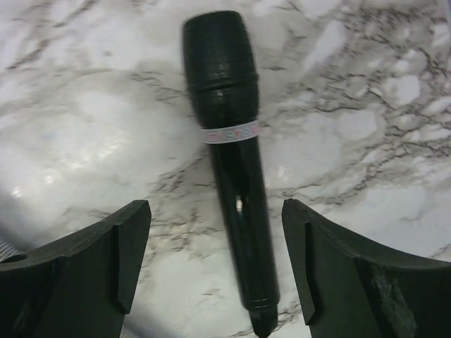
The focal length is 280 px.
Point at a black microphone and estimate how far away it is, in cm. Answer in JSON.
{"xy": [232, 141], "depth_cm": 17.0}
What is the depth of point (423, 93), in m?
0.209
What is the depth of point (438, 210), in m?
0.235
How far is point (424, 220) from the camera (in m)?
0.235
